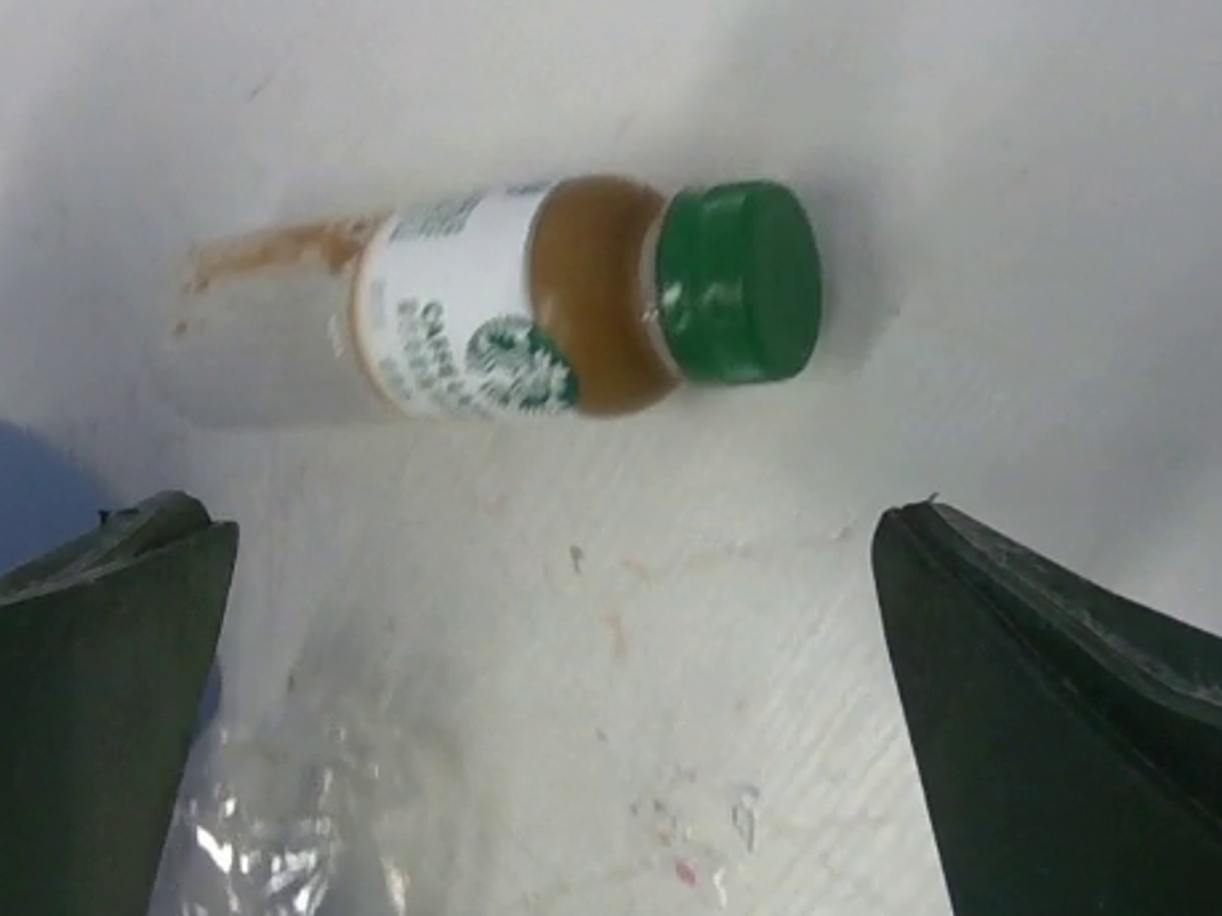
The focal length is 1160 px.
required jaw opening for the bottle: 4.8 cm.
depth to the bottle: 22.5 cm.
